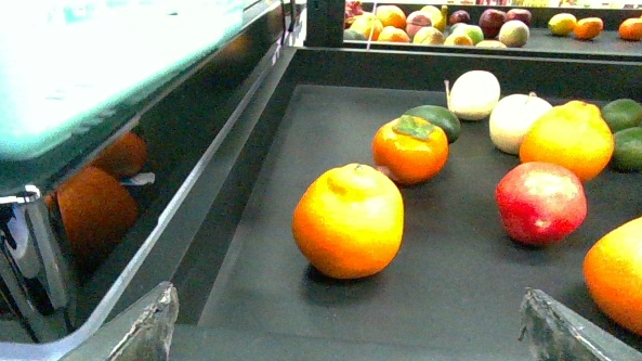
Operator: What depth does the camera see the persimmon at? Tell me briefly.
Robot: It's about 0.494 m away.
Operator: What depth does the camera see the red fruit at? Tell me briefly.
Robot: It's about 0.381 m away.
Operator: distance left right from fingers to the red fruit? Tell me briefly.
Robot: It's 0.197 m to the right.
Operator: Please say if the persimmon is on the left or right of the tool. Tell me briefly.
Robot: I'd say right.
